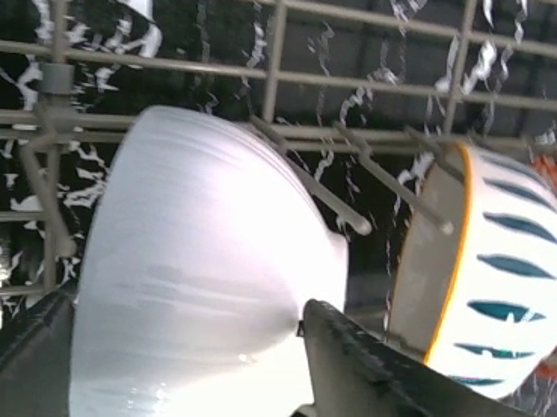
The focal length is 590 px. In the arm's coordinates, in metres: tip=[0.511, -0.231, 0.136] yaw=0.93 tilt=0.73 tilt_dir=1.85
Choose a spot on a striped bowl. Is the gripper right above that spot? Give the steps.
Striped bowl: pixel (483, 293)
Spot straight below the gripper: (195, 304)
Error right in the image: about 0.108 m
Error up in the image: about -0.016 m
Image right, in the arm's axes = (cos(yaw), sin(yaw)) = (cos(0.93), sin(0.93)) = (0.598, 0.802)
Image up, in the arm's axes = (-sin(yaw), cos(yaw)) = (-0.802, 0.598)
Move = error right * image right + error up * image up = 0.108 * (0.598, 0.802) + (-0.016) * (-0.802, 0.598) = (0.077, 0.077) m
Target = tip + move = (0.511, -0.231) + (0.077, 0.077) = (0.588, -0.154) m
Length of the move = sqrt(0.077^2 + 0.077^2) = 0.109 m
Lined up (within 0.02 m)? 0.109 >= 0.02, so no
